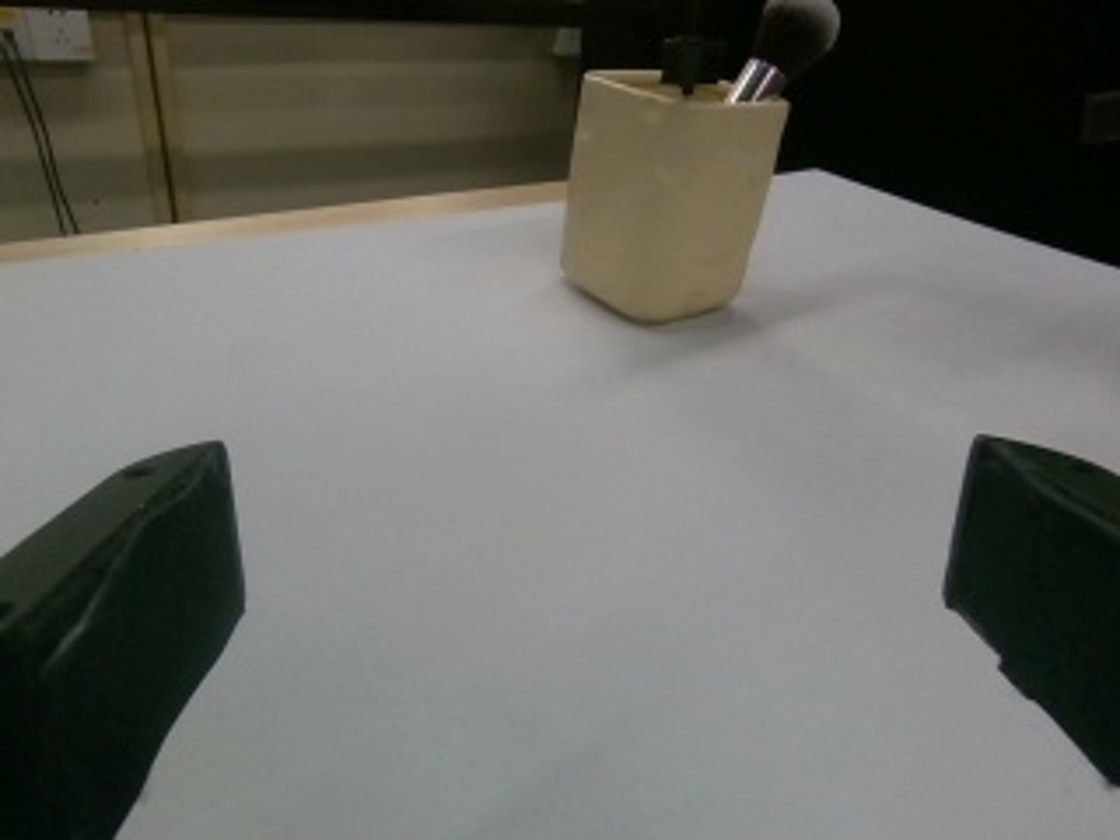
**Question:** Can I get the width of the cream square cup?
**Answer:** 94 mm

**Question:** Estimate the camera's range to the cream square cup.
**Answer:** 337 mm

